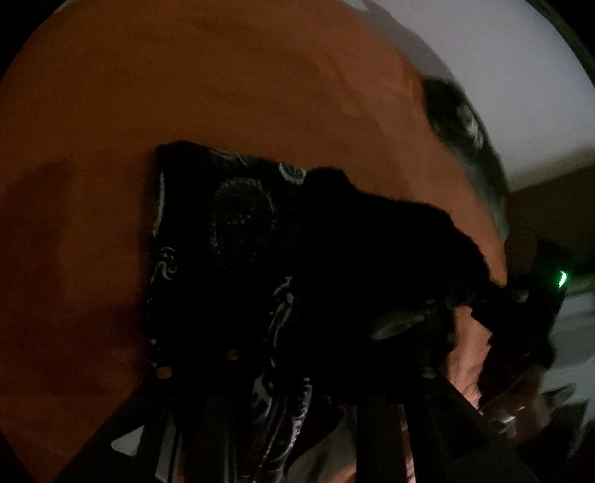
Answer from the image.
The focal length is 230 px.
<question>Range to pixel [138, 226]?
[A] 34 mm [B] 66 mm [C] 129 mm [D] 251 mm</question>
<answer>[C] 129 mm</answer>
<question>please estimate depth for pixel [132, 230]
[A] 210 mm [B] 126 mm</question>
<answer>[B] 126 mm</answer>
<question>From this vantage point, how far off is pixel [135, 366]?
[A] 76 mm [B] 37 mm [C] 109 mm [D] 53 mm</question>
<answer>[C] 109 mm</answer>
